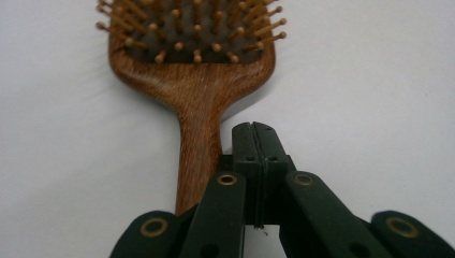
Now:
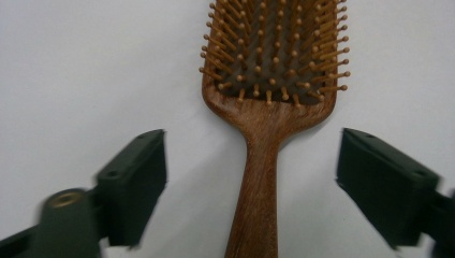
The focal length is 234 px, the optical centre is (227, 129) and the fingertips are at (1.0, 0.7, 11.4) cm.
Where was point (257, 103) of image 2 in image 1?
[183, 67]
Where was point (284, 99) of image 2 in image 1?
[217, 57]
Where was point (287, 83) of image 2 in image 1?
[216, 38]
